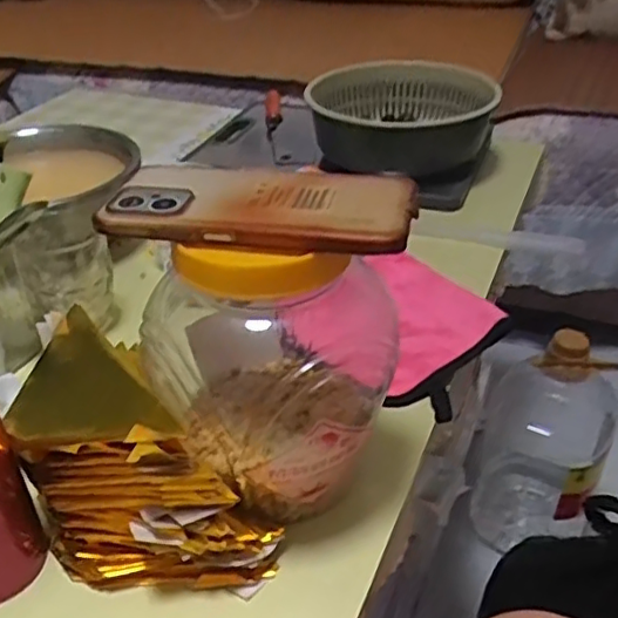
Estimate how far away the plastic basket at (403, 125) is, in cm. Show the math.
Opposite edges: (304, 91), (501, 99)
Physical span across the view ~ 23.3 cm
Span in the image = sqrt((501 - 304)**2 + (99 - 91)**2) = 197 px
Focal length ~ 710 px
Depth = focal length * physical span / span in the image = 710 * 23.3 / 197 = 84.0 cm
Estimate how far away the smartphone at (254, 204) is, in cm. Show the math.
Opposite edges: (108, 202), (416, 218)
Physical span across the view ~ 16.1 cm
Span in the image = sqrt((416 - 108)**2 + (218 - 202)**2) = 308 px
Depth = focal length * physical span / span in the image = 710 * 16.1 / 308 = 37.1 cm
